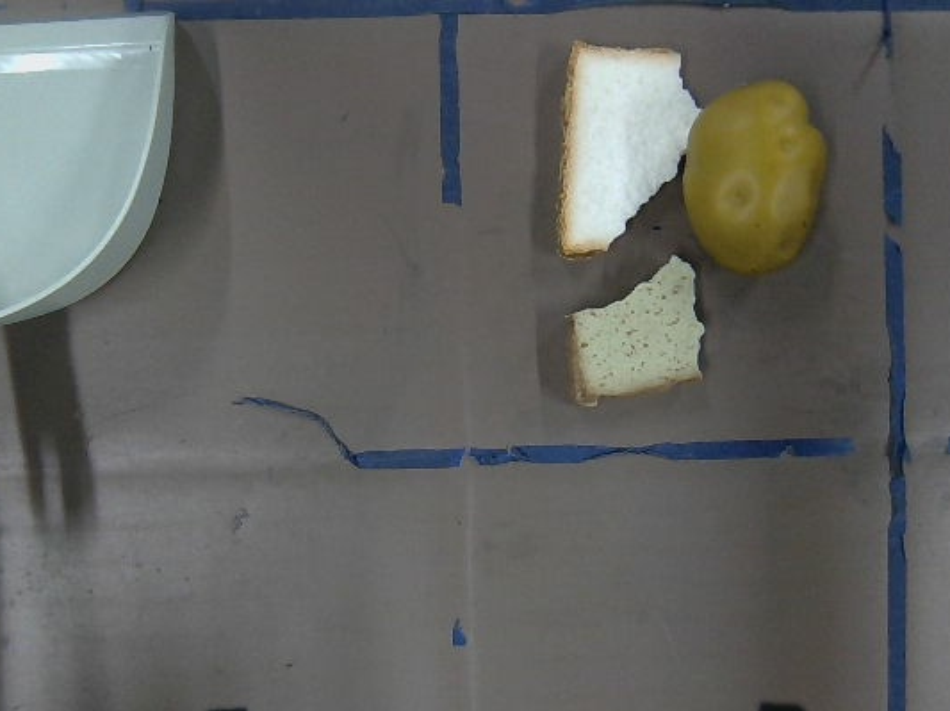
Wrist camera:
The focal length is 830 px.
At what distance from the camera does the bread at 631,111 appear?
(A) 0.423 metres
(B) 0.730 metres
(A) 0.423 metres

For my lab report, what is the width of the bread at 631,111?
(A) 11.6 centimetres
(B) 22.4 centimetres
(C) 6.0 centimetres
(C) 6.0 centimetres

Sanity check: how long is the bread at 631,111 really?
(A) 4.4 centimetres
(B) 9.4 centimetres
(B) 9.4 centimetres

